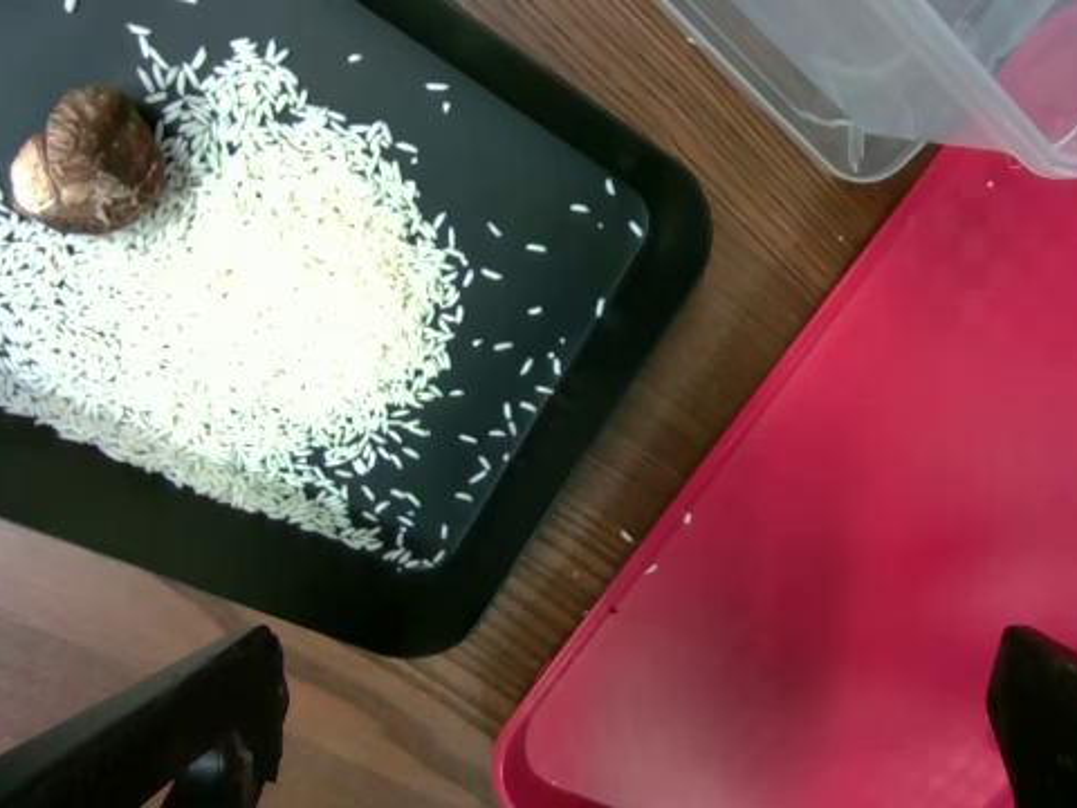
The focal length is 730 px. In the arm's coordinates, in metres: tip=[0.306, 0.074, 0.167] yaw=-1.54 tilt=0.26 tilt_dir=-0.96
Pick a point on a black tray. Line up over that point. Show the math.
Black tray: at (1, 463)
Where the gripper would land: (533, 349)
Error right in the picture ≈ -0.165 m
Error up in the picture ≈ -0.025 m
Picture right, in the arm's axes = (cos(yaw), sin(yaw)) = (cos(-1.54), sin(-1.54)) = (0.031, -1.000)
Picture up, in the arm's axes = (-sin(yaw), cos(yaw)) = (1.000, 0.031)
Move = error right × picture right + error up × picture up = -0.165 × (0.031, -1.000) + (-0.025) × (1.000, 0.031) = (-0.030, 0.164) m
New position = tip + move = (0.306, 0.074) + (-0.030, 0.164) = (0.276, 0.238) m
Distance to move = √((-0.030)² + 0.164²) = 0.167 m
Lined up already (within 0.02 m)? 0.167 ≥ 0.02, so no
